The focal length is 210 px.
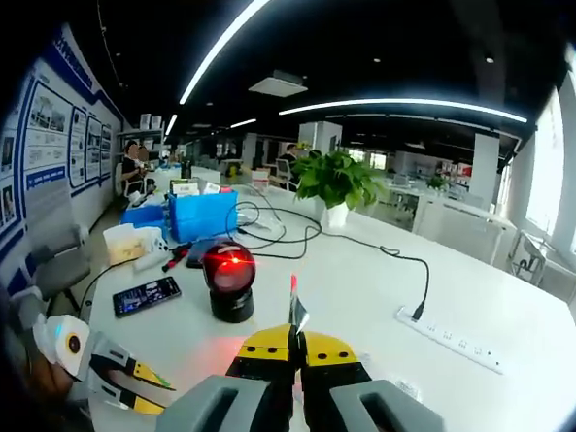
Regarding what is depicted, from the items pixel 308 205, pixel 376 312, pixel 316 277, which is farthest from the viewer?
pixel 308 205

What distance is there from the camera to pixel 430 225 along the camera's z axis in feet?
2.767

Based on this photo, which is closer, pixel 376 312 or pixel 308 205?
pixel 376 312

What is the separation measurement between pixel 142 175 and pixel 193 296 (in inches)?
125.08

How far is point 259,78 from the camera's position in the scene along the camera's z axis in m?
3.389

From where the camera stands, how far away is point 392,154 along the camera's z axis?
5.067 m

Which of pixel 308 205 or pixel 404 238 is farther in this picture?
pixel 308 205

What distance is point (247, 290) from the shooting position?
1.108 feet

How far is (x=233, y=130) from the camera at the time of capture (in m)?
5.857

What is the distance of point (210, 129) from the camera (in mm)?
5751

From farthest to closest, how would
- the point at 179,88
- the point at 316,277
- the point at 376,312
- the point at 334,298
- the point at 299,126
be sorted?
the point at 299,126, the point at 179,88, the point at 316,277, the point at 334,298, the point at 376,312

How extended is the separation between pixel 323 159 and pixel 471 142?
18.197 ft

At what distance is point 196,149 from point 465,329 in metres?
6.920

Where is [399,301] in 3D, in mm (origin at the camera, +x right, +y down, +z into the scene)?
(251, 193, 388)

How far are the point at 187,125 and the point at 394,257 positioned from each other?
685.2 centimetres

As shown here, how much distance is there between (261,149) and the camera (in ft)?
19.712

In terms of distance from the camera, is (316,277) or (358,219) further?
(358,219)

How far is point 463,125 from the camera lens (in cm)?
309.4

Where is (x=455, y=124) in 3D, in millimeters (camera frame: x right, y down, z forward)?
(3795, -2239, 3262)

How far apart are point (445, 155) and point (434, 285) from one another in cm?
561.8

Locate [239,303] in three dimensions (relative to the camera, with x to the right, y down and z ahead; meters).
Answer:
(-0.085, 0.147, 0.323)

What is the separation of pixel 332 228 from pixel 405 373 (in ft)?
2.149

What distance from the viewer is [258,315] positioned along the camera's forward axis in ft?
1.147
